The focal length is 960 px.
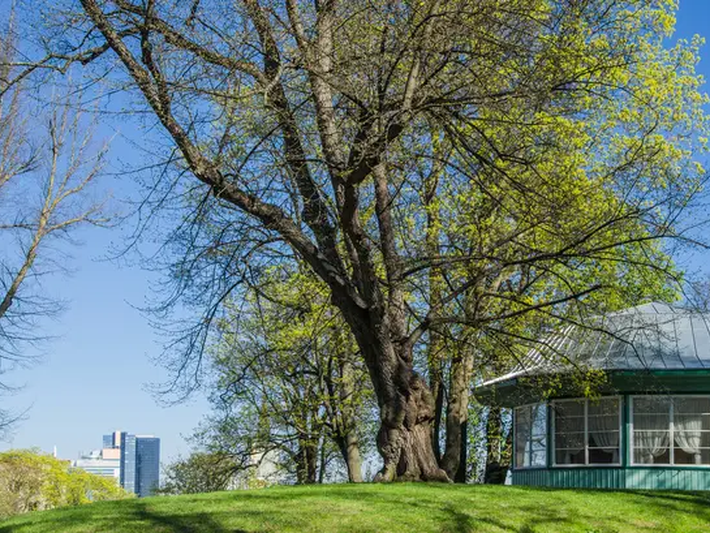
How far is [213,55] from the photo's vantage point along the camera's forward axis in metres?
12.1

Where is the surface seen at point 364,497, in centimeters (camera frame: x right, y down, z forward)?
(12, 302, 1262)

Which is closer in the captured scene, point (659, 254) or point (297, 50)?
point (297, 50)

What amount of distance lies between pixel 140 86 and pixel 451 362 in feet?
38.8

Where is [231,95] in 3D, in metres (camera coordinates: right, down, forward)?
(-1.49, -2.06, 11.65)

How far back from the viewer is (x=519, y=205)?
15776 mm

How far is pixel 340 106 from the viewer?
540 inches

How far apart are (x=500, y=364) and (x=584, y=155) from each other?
206 inches

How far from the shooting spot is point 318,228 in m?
15.1

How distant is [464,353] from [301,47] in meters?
10.4

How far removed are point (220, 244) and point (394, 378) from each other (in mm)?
3576

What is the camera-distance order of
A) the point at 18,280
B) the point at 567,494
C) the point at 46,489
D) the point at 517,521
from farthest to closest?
1. the point at 46,489
2. the point at 18,280
3. the point at 567,494
4. the point at 517,521

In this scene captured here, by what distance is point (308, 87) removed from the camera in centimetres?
1382

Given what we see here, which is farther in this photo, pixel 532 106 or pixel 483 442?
pixel 483 442

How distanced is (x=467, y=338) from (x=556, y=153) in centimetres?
375

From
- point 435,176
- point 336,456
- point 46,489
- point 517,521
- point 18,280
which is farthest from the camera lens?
point 46,489

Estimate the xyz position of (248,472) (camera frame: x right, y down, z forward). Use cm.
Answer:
(-340, 656, 3071)

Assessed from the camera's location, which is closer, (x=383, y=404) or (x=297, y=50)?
(x=297, y=50)

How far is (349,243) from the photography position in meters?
15.0

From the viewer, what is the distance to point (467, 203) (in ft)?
64.5

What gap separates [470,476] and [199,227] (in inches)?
712

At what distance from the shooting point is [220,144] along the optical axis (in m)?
12.8

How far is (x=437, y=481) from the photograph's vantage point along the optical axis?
1551 centimetres
